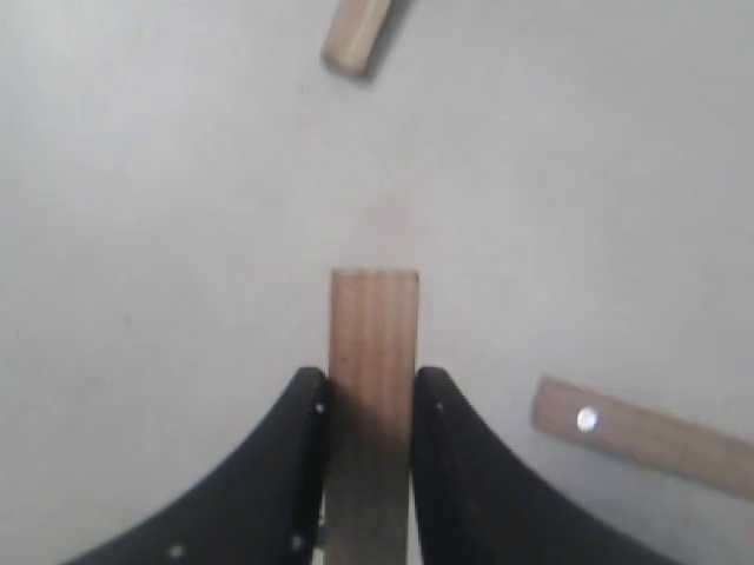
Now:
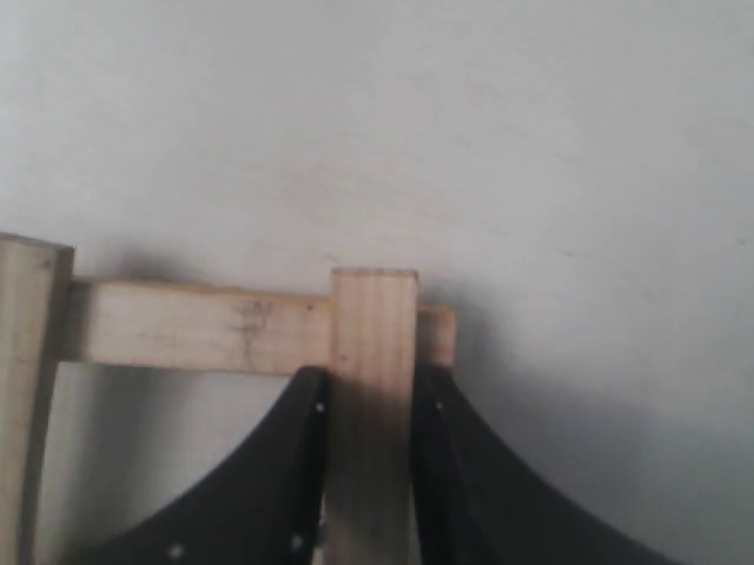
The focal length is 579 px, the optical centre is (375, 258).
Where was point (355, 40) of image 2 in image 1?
out of view
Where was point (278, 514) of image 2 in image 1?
on the gripper
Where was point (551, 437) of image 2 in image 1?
out of view
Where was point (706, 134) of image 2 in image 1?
out of view
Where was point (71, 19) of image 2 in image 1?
[690, 43]
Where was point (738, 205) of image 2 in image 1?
out of view
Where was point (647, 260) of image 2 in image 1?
out of view
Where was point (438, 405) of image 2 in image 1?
on the gripper
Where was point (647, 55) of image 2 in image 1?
out of view
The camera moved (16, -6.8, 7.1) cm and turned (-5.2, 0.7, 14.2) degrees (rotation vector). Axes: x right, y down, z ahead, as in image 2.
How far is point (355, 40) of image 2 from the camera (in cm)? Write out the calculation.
Same point in image 1: out of view, so can't triangulate
Depth by eye: about 13.7 cm
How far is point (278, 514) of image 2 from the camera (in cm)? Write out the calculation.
Same point in image 1: it moves with the camera, so can't triangulate
Depth by eye: about 6.8 cm
